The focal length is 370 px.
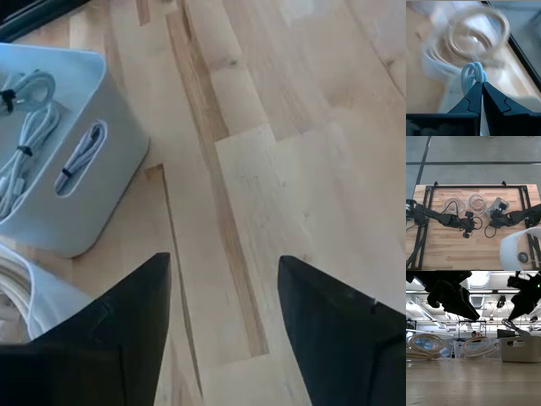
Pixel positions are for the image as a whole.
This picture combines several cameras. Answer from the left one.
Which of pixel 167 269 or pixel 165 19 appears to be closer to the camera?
pixel 167 269

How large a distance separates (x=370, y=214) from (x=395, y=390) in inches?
7.11

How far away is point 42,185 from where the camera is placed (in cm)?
21.5

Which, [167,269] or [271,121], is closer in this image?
[167,269]

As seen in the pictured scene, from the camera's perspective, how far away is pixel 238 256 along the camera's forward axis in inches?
9.28

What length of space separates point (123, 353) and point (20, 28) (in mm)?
521

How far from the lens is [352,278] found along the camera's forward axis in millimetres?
208

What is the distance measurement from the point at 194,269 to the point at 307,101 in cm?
14.7

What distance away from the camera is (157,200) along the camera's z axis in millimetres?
277

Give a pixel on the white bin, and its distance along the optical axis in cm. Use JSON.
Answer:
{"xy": [92, 96], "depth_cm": 23.1}

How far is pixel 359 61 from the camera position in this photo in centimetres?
27.2

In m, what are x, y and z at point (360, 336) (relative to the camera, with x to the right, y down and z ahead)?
(0.027, 0.023, 0.064)

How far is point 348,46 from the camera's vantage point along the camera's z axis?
0.921 ft

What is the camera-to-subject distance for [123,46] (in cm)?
37.9

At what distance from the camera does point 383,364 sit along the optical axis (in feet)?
0.189

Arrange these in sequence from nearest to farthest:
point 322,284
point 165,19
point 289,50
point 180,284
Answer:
point 322,284 → point 180,284 → point 289,50 → point 165,19

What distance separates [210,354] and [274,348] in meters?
0.038

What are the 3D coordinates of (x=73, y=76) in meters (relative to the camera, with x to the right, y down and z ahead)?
(-0.104, -0.102, 0.292)
